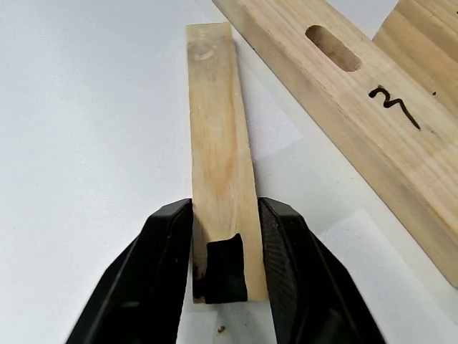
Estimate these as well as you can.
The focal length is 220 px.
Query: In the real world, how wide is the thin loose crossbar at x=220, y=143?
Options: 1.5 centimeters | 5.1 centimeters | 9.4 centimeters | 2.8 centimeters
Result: 2.8 centimeters
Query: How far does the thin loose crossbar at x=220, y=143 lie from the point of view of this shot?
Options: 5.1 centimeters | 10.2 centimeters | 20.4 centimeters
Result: 10.2 centimeters
